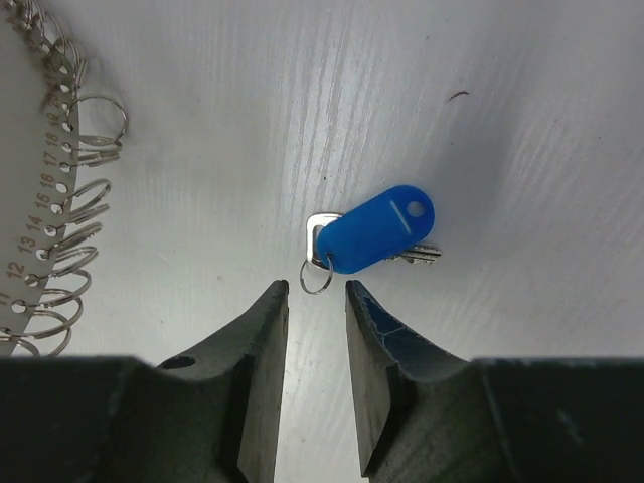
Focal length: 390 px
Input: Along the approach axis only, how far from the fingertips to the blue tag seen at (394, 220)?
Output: 0.014 meters.
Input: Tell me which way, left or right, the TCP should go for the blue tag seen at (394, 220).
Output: Right.
